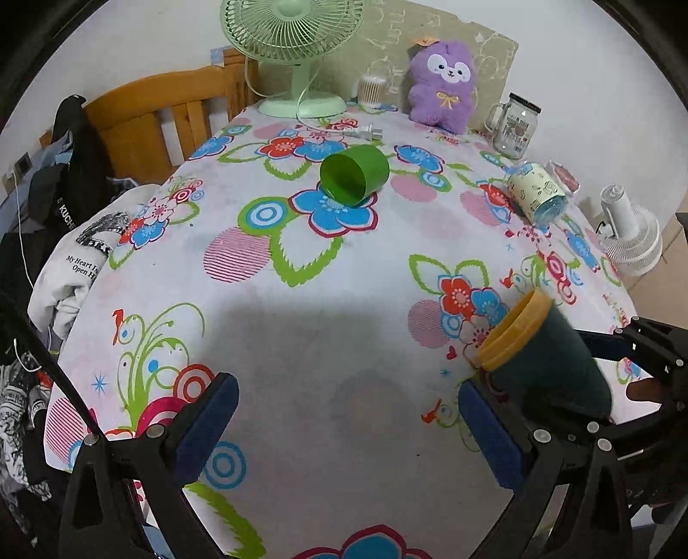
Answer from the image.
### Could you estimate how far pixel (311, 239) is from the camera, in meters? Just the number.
0.211

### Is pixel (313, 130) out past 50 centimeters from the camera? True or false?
False

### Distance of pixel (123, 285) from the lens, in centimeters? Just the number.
16.4

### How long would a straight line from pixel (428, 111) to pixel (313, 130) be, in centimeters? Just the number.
24.2

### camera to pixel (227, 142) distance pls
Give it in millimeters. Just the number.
309

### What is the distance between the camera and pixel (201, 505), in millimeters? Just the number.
96

